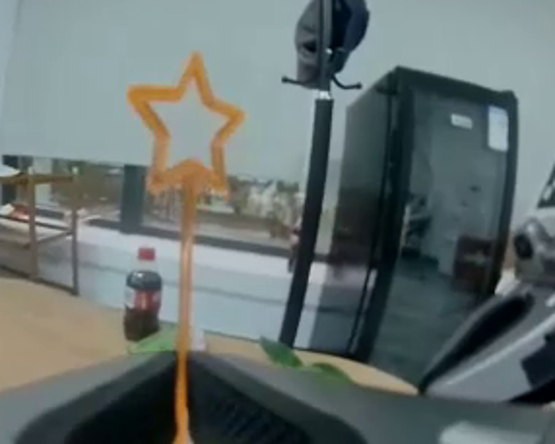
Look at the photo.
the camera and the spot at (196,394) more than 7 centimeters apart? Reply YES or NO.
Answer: YES
